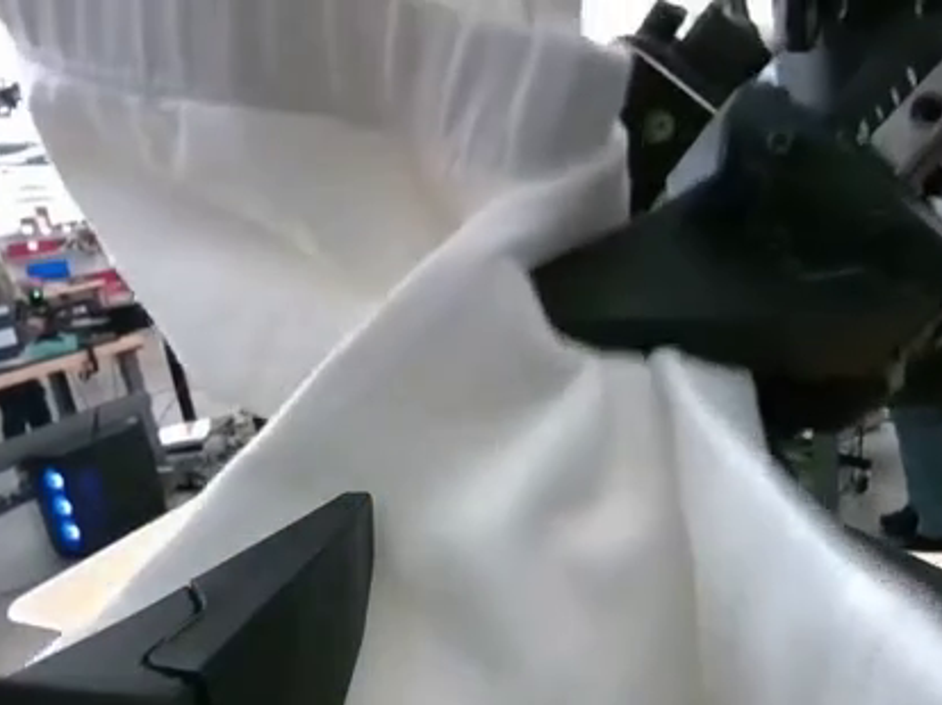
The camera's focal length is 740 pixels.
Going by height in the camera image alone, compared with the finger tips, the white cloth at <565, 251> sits higher.
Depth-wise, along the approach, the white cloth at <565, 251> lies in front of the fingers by 1.1 inches.
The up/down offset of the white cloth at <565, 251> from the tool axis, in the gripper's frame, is 1.5 inches up.
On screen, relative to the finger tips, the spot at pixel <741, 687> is lower.
